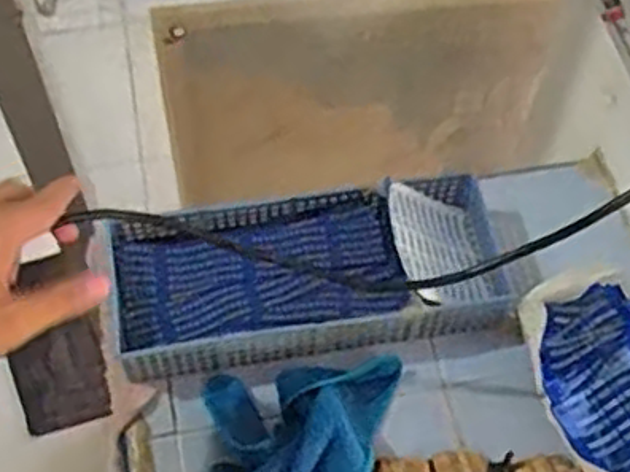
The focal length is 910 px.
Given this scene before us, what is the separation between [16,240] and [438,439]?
0.329 meters

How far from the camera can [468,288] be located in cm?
66.3

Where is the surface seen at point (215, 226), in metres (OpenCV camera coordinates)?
(-0.077, -0.007, 0.702)

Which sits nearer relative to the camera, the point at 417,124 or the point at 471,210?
the point at 471,210

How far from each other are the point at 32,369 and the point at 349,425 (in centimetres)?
100.6

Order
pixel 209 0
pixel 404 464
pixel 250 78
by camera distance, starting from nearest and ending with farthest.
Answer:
pixel 404 464 → pixel 209 0 → pixel 250 78

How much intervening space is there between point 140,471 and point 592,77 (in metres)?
0.482

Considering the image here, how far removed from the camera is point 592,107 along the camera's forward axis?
0.775 metres

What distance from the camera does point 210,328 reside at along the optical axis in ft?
2.190

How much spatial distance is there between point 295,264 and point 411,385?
0.127 metres

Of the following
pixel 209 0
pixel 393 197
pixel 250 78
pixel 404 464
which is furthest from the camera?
pixel 250 78

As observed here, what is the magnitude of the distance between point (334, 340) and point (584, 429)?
18.8 centimetres

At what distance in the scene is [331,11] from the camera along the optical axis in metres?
0.850

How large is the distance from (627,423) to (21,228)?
1.400ft

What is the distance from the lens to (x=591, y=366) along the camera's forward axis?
2.148 ft

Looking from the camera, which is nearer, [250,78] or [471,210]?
[471,210]

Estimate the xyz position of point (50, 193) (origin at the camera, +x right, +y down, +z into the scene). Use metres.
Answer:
(-0.148, -0.024, 0.503)

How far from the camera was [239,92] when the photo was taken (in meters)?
0.924

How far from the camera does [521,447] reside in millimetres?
638

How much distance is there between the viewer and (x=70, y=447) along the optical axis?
1533 millimetres

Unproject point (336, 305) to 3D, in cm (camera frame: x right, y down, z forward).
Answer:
(1.6, 5.2, 67.2)

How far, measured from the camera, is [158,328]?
0.668 metres
